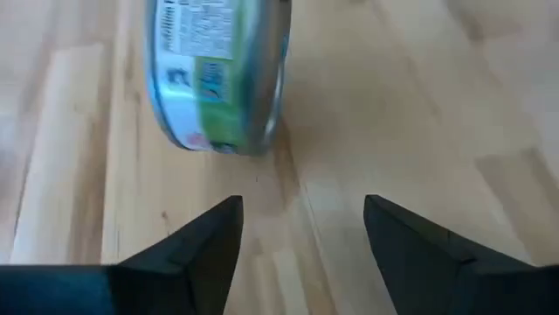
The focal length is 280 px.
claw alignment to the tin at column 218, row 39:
2.8 cm left, 6.0 cm up
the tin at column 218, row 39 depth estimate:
8.0 cm
